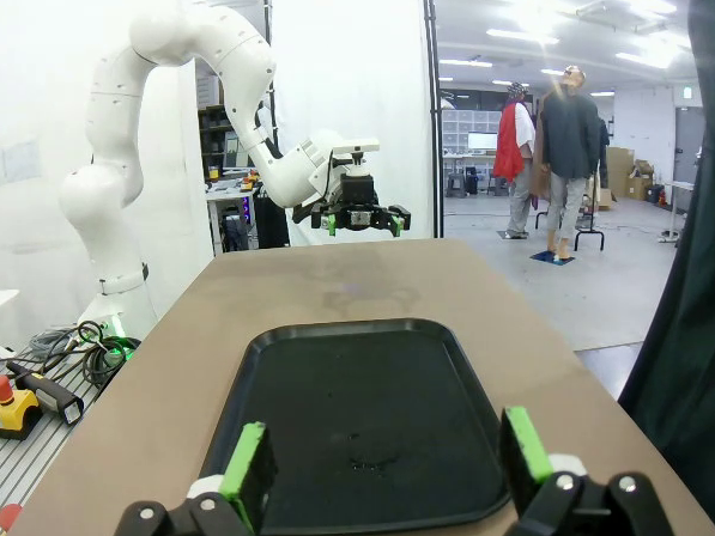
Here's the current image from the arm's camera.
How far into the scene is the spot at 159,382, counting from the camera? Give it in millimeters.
472
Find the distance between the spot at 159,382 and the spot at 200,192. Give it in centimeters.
157
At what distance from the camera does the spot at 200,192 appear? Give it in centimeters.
188
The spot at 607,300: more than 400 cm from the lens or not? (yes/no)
no
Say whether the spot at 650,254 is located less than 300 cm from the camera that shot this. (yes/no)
no
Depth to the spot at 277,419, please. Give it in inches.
16
